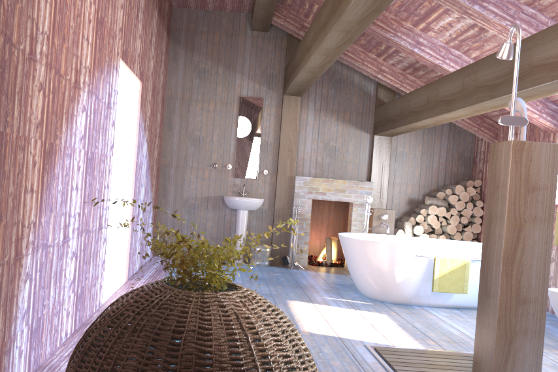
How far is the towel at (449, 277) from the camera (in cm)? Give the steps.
Endpoints: (433, 274), (469, 276)
Real span ~ 35.9 cm
Span in the image = sqrt((469 - 433)**2 + (276 - 274)**2) = 36 px
Focal length ~ 580 px
Distance from the camera = focal length * real span / span in the image = 580 * 35.9 / 36 = 578.4 cm
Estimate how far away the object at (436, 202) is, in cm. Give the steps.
Endpoints: (424, 199), (448, 204)
Real span ~ 34.2 cm
Span in the image = sqrt((448 - 424)**2 + (204 - 199)**2) = 25 px
Distance from the camera = focal length * real span / span in the image = 580 * 34.2 / 25 = 793.4 cm
